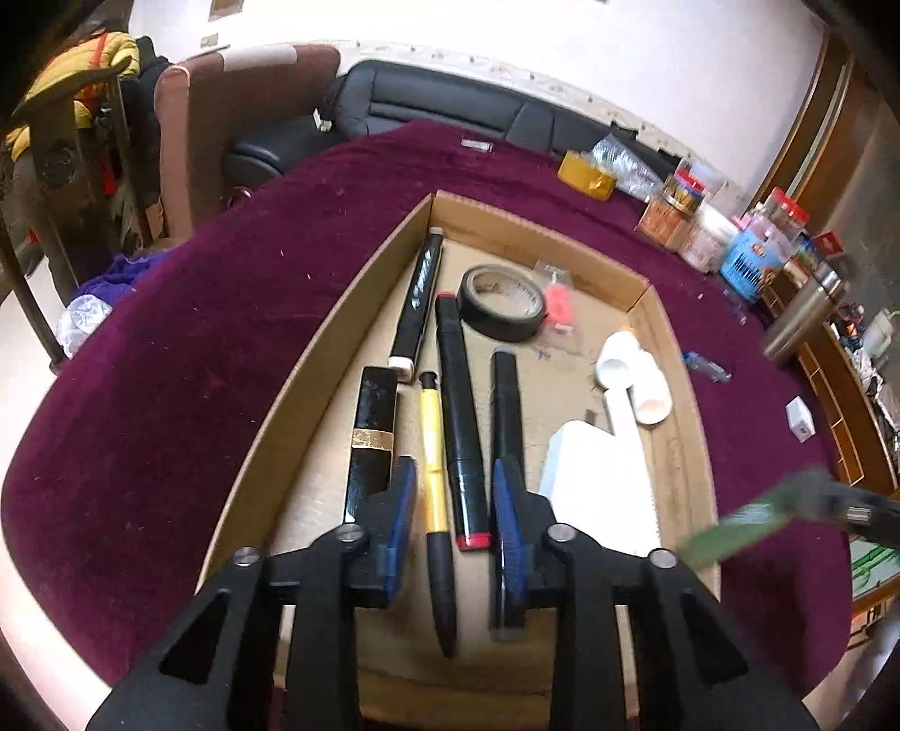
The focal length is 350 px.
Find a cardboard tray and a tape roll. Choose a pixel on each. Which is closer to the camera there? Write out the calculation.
Cardboard tray: at (286, 498), depth ≈ 12.2 cm
Tape roll: at (520, 300), depth ≈ 23.6 cm
Comparison: 12.2 < 23.6
Closer to the camera: cardboard tray
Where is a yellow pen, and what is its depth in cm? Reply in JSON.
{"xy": [439, 539], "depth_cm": 12.6}
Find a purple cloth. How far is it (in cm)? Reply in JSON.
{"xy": [217, 305], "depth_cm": 16.6}
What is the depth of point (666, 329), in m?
0.226
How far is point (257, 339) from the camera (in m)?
0.163
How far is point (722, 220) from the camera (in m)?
0.413
